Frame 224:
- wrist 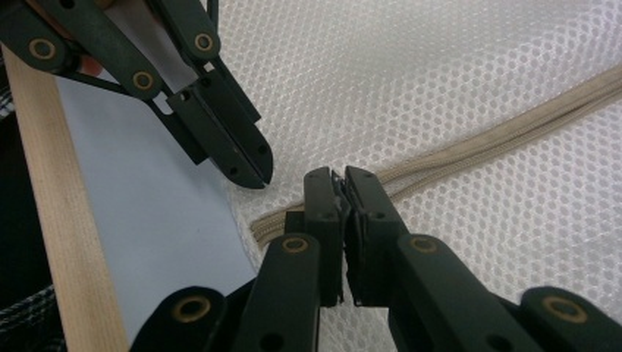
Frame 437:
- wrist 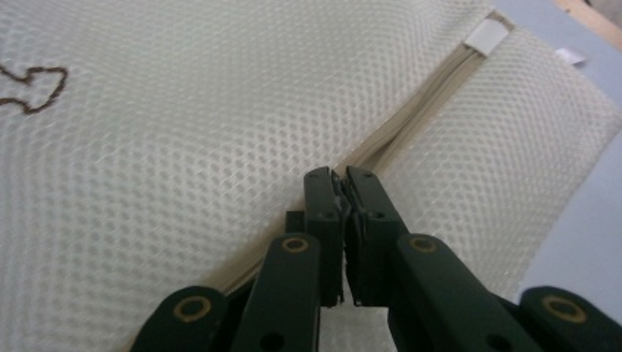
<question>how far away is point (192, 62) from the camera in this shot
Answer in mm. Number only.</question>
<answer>126</answer>
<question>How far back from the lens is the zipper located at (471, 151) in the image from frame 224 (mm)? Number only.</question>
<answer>115</answer>
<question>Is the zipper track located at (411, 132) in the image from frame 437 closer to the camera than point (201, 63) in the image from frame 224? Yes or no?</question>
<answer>no</answer>
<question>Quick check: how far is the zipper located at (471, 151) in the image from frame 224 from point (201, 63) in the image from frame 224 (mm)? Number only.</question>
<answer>96</answer>
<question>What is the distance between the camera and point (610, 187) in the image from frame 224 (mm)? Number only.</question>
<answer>111</answer>
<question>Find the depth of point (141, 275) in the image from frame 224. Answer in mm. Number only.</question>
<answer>118</answer>
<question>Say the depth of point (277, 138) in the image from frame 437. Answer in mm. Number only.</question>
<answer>103</answer>
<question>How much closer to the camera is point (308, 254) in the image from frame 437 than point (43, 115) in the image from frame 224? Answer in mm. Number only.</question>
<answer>74</answer>
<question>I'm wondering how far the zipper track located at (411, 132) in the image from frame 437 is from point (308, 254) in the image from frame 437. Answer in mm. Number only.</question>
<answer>84</answer>
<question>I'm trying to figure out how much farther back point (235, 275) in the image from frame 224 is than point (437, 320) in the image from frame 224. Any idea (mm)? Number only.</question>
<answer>66</answer>
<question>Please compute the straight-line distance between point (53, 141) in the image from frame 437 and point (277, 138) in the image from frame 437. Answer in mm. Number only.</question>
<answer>71</answer>
